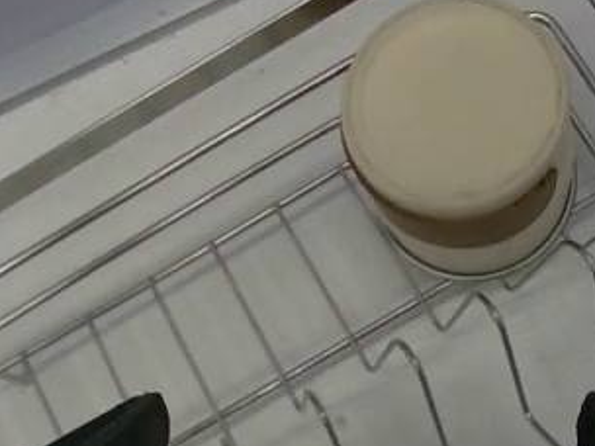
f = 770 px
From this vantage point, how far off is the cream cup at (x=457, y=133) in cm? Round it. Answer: 21
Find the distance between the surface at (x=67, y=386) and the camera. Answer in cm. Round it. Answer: 34
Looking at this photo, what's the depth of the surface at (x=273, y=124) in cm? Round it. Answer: 34
